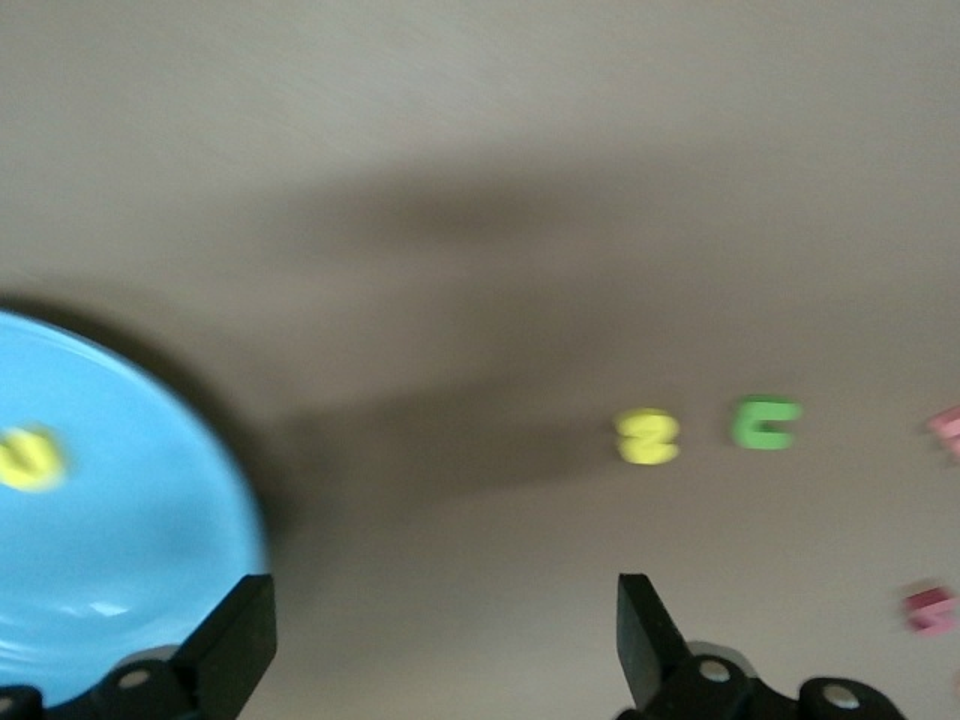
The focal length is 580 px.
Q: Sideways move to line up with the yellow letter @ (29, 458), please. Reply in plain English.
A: The TCP must translate sideways to align with the yellow letter @ (29, 458), by 170mm left.
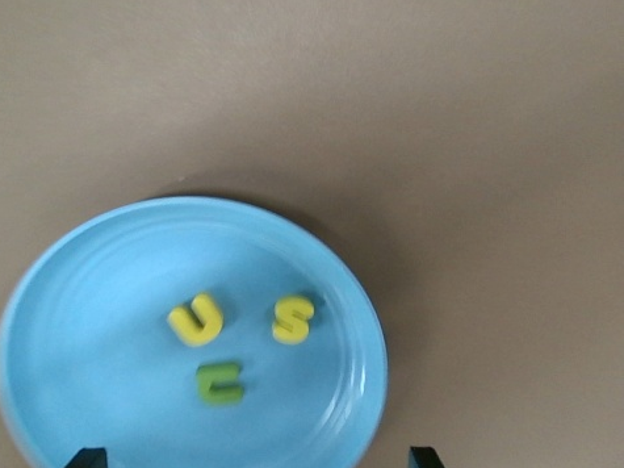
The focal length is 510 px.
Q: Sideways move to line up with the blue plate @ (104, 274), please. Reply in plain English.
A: The TCP must translate sideways to align with the blue plate @ (104, 274), by 84mm left.
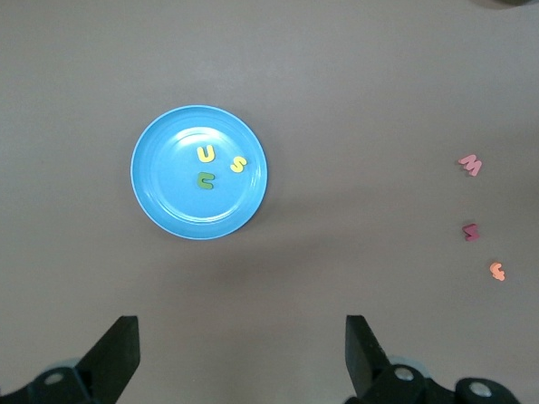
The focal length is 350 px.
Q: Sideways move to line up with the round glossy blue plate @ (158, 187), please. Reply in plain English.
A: The TCP must translate sideways to align with the round glossy blue plate @ (158, 187), by 150mm left.
